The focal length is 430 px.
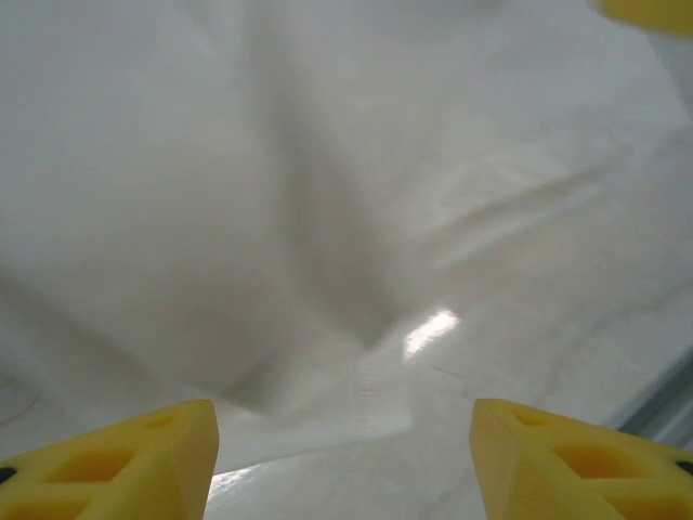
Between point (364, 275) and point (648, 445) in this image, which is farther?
point (364, 275)

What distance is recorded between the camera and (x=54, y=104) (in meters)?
0.135

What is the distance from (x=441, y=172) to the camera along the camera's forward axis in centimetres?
18.3

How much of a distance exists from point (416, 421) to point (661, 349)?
0.152m

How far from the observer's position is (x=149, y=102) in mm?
145

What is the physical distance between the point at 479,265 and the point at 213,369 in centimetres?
11.9

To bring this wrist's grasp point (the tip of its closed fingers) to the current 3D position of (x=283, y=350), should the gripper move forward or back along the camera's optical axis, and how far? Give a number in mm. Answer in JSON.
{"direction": "forward", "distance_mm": 67}

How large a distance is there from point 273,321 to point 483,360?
0.097 metres

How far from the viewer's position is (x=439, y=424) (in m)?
0.183

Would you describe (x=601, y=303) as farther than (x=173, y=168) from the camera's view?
Yes

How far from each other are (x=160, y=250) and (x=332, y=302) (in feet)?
0.215

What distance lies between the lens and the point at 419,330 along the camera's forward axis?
0.589 feet

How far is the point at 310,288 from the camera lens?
164mm

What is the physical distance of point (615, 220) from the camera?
0.218m

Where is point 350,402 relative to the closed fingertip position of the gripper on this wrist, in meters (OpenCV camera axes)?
(0.003, 0.021, 0.076)

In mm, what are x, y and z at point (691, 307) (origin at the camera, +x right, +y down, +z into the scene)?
(198, 26, 237)

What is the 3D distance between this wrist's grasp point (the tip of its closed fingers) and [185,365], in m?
0.078

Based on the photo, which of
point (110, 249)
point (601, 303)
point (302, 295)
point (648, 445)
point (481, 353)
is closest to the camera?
point (648, 445)

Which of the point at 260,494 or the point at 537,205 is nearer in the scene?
the point at 260,494

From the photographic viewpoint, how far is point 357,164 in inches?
6.69

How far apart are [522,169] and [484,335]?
0.259ft

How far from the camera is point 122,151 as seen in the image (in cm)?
14.2

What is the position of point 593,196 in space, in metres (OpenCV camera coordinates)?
(0.128, -0.033, 0.213)

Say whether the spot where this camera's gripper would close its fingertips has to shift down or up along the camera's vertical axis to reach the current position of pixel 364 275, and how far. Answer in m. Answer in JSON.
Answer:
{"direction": "up", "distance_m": 0.029}

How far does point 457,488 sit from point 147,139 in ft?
0.619

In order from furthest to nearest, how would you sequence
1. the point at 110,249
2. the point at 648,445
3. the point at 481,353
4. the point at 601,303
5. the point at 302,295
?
the point at 601,303 > the point at 481,353 > the point at 302,295 > the point at 110,249 > the point at 648,445

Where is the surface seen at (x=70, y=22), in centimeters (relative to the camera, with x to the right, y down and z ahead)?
(-8.8, -7.8, 13.7)
